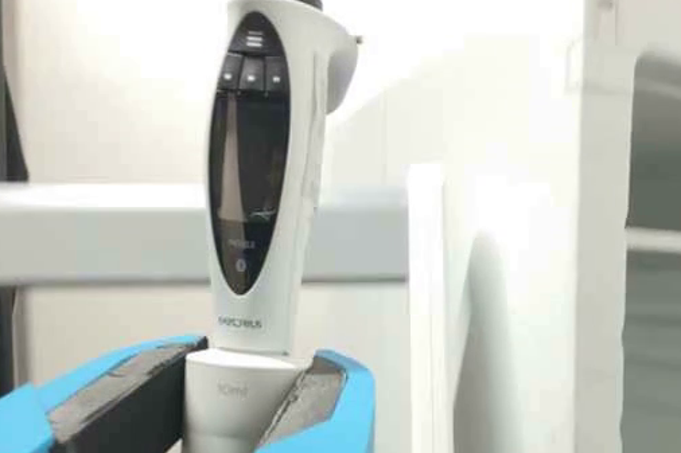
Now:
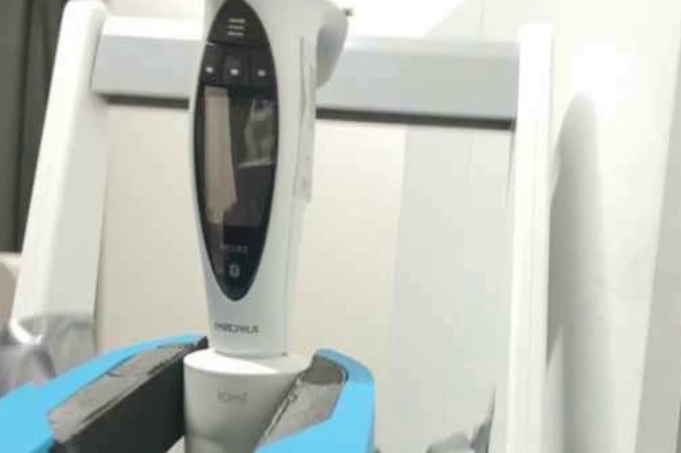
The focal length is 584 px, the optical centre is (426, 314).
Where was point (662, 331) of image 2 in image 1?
out of view
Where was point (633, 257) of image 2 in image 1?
[550, 433]
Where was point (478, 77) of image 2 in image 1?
[363, 231]
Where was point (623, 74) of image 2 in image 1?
[525, 222]
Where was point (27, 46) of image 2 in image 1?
out of view
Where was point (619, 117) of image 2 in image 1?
[524, 269]
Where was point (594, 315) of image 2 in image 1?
out of view
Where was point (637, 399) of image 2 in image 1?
out of view
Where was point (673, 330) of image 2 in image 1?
out of view
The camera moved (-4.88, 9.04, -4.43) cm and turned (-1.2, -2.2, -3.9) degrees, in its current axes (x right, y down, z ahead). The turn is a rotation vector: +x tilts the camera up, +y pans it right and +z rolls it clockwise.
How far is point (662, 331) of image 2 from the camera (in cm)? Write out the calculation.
Match in image 1: out of view, so can't triangulate
Estimated depth: about 32.9 cm
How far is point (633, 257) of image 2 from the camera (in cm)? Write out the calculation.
Match in image 1: (550, 433)
Lens distortion: small
Corrected for the turn = (550, 433) rotated by (1.2, 2.2, 3.9) degrees = (565, 430)
Disparity in y = 430 - 257 = 173 px
Pixels from centre = 430 - 314 = 116 px
Depth = (focal length * move down - pixels from centre * move ahead) / disparity = (584 * 9.04 - 116 * (-4.43)) / 173 = (5279.36 - (-513.88)) / 173 = 5793.24 / 173 = 33.5 cm
